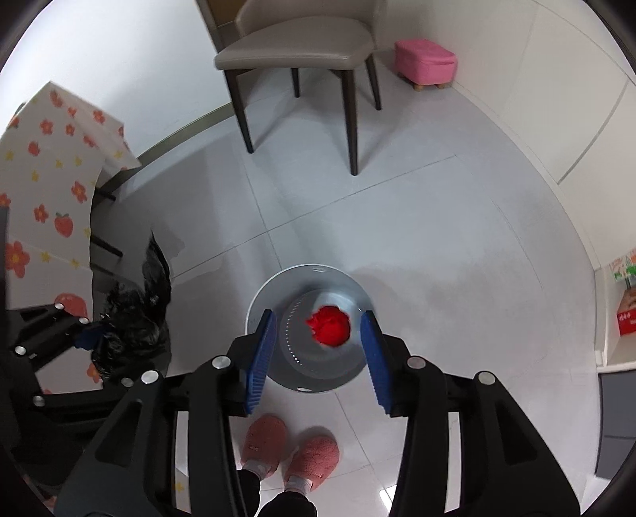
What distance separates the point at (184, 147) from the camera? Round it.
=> 39 in
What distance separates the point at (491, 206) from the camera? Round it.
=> 27 in
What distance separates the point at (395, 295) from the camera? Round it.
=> 25 in
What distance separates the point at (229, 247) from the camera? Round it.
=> 30 in
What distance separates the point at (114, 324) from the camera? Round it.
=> 4 in
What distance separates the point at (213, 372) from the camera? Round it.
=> 3 in
